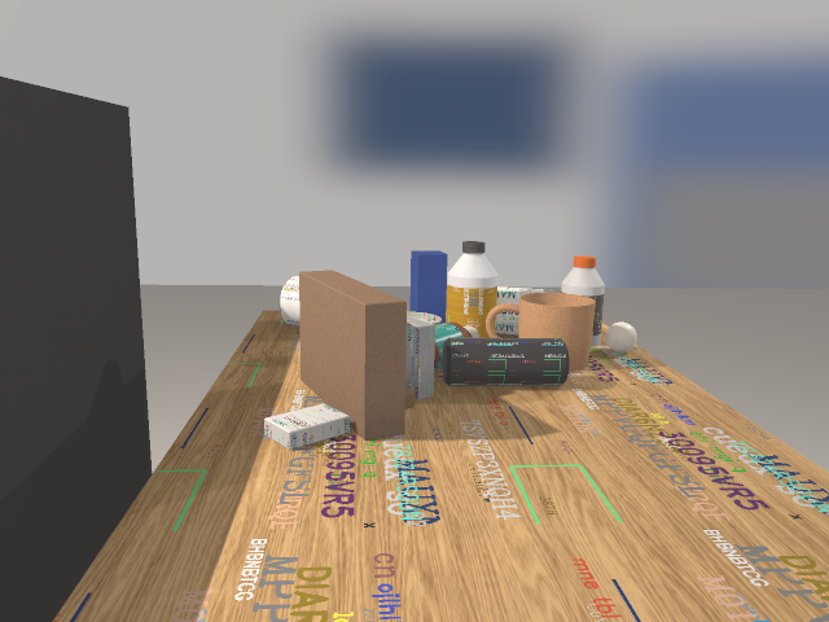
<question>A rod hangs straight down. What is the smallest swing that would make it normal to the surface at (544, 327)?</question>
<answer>89 deg</answer>
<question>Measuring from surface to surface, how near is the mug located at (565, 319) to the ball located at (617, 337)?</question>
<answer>5.3 cm</answer>
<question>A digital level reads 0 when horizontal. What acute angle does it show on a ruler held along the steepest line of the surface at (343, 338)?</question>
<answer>90 deg</answer>
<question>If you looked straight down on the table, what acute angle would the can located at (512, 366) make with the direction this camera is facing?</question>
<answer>86 deg</answer>
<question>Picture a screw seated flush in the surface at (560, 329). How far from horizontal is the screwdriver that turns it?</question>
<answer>2 deg</answer>
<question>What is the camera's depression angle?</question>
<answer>12 deg</answer>
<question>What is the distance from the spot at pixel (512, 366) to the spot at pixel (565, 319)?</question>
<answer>10.9 cm</answer>
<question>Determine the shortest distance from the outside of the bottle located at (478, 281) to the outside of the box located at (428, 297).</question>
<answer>6.2 cm</answer>
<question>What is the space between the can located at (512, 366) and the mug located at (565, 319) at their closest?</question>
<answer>2.1 cm</answer>
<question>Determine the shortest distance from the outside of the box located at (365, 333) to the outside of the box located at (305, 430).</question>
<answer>0.5 cm</answer>
